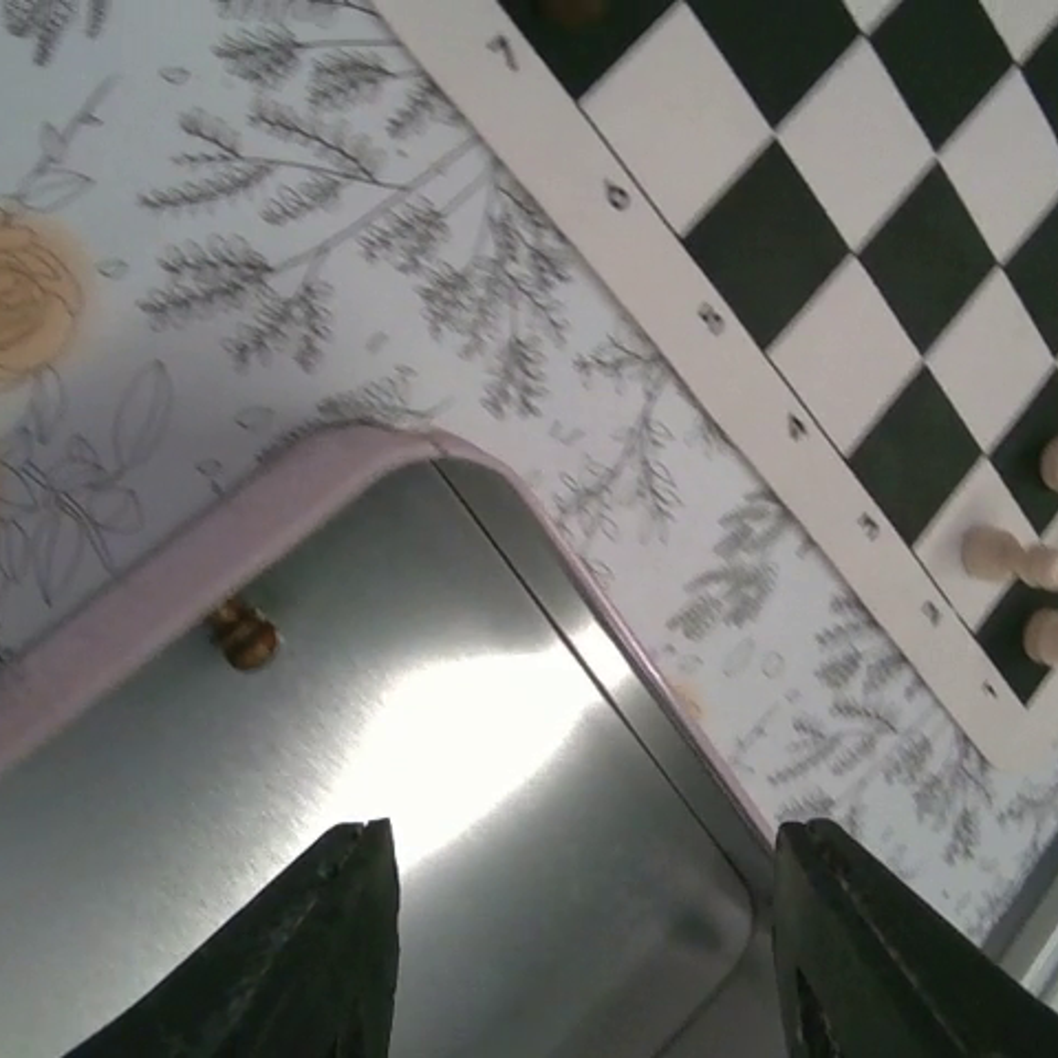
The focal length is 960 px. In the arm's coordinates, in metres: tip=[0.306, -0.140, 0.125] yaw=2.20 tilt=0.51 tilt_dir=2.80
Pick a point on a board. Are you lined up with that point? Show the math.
Board: pixel (876, 192)
Spot straight below the gripper: (346, 613)
Error right in the picture ≈ 0.139 m
Error up in the picture ≈ 0.094 m
Picture right, in the arm's axes = (cos(yaw), sin(yaw)) = (cos(2.20), sin(2.20)) = (-0.589, 0.808)
Picture up, in the arm's axes = (-sin(yaw), cos(yaw)) = (-0.808, -0.589)
Move = error right × picture right + error up × picture up = 0.139 × (-0.589, 0.808) + 0.094 × (-0.808, -0.589) = (-0.158, 0.057) m
Goal = tip + move = (0.306, -0.140) + (-0.158, 0.057) = (0.148, -0.083) m
Length of the move = √((-0.158)² + 0.057²) = 0.168 m
Lined up (within 0.02 m)? 0.168 ≥ 0.02, so no
